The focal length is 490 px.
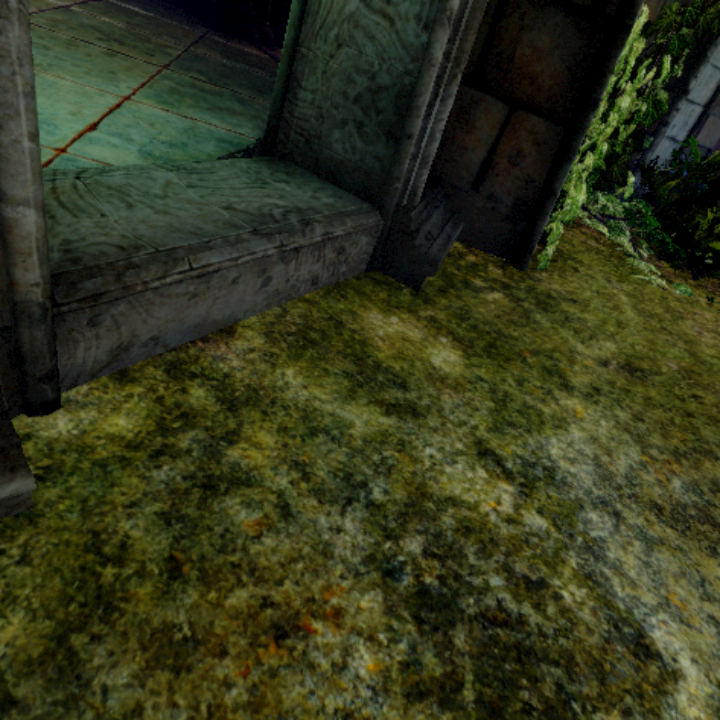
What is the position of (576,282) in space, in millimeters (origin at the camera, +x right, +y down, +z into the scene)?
(1418, -514, 3213)

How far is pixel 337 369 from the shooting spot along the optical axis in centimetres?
184

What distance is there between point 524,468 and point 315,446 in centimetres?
77

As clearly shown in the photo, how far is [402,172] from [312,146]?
1.59ft

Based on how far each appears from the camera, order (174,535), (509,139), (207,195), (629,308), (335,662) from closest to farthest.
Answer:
(335,662)
(174,535)
(207,195)
(509,139)
(629,308)

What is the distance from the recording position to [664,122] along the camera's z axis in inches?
213

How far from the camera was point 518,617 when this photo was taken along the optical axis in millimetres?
1281

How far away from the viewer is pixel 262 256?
174cm

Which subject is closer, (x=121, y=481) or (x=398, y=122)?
(x=121, y=481)

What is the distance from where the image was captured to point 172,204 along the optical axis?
1.72 meters

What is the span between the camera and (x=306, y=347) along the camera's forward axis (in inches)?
74.1

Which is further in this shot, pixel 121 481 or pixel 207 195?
pixel 207 195

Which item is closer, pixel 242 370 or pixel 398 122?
pixel 242 370

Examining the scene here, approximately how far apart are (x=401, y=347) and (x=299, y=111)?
1.26 meters

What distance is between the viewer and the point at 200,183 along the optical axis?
1.93 meters

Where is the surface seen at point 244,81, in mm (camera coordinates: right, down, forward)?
(-1104, -2652, 4576)

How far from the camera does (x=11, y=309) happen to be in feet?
3.57

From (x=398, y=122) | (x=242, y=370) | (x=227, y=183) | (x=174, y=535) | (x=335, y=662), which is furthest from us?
(x=398, y=122)

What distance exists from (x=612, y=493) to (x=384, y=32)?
205cm

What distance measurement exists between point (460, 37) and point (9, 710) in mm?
2527

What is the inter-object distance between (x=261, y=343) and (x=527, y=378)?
1217 millimetres

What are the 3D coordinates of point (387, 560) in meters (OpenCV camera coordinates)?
(0.07, 0.53, 1.29)

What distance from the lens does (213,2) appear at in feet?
20.5
